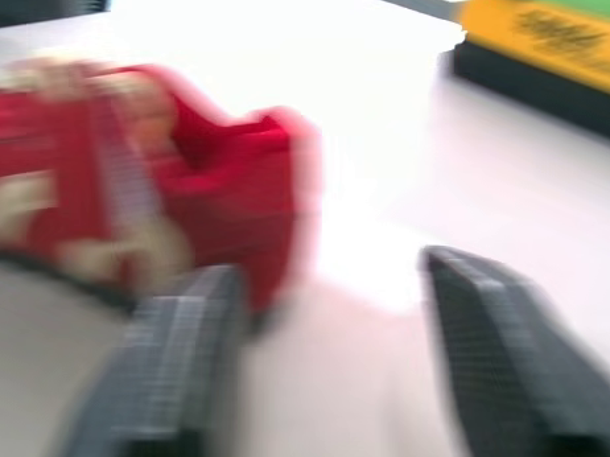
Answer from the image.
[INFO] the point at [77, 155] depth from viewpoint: 11.2 centimetres.
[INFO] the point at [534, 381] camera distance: 6.1 centimetres.
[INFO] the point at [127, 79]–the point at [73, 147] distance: 1.9 centimetres.
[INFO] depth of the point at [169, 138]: 12.8 centimetres.
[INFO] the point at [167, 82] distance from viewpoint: 12.6 centimetres.
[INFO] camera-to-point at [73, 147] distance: 11.1 centimetres.
